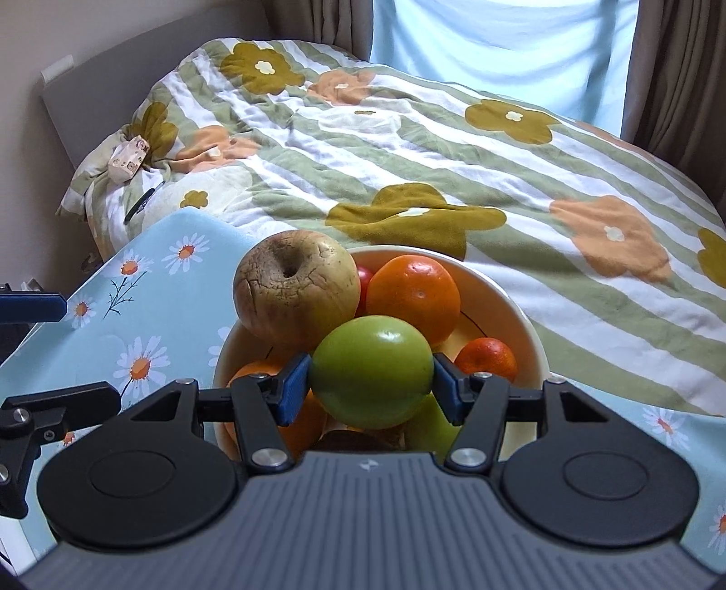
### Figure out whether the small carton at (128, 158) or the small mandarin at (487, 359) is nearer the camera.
The small mandarin.

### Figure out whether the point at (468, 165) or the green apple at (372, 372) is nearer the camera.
The green apple at (372, 372).

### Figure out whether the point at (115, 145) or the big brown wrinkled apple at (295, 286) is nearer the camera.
The big brown wrinkled apple at (295, 286).

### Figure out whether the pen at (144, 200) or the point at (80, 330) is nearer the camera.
The point at (80, 330).

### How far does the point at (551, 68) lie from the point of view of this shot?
98.1 cm.

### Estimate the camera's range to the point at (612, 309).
43.6 cm.

